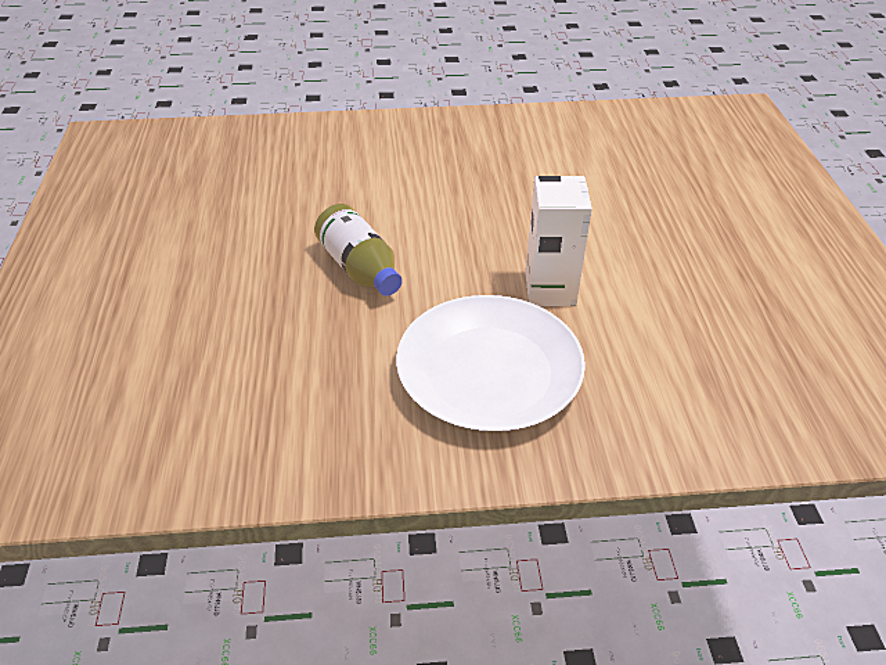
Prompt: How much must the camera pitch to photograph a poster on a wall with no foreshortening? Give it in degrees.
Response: 44

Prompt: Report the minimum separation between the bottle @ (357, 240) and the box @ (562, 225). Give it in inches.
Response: 5.8

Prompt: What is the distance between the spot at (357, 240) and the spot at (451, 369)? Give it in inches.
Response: 7.7

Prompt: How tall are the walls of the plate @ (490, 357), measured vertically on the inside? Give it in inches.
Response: 0.8

